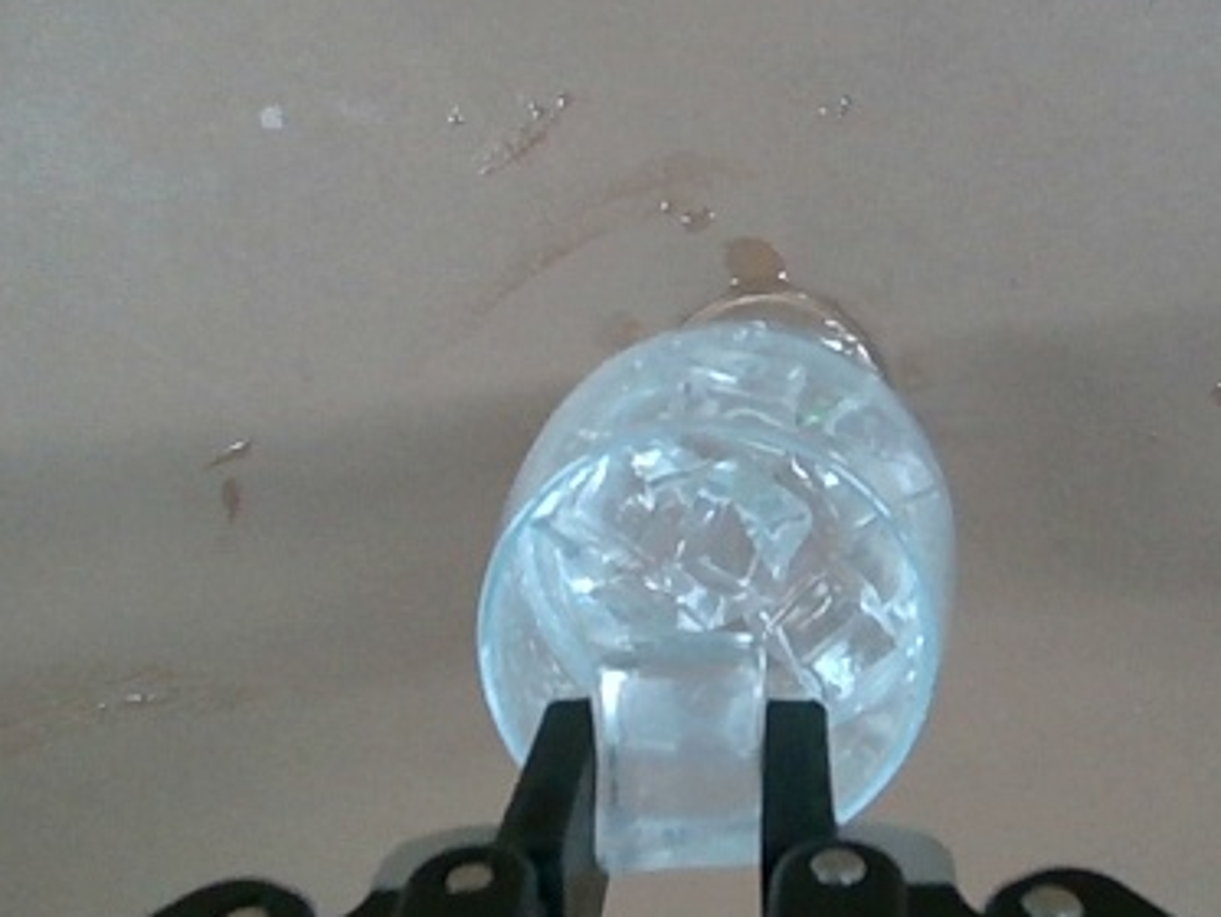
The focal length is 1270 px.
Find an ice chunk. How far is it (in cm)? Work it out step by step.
Location: (682, 748)
Opposite edges: (675, 637), (683, 869)
Size in the image = √((683 - 675)² + (869 - 637)²) = 232 px
True size ≈ 2.7 cm
Distance = focal length · true size / size in the image = 1270 · 2.7 / 232 = 14.8 cm
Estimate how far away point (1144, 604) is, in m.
0.37
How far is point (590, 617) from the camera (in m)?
0.18
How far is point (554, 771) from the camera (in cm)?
14.0
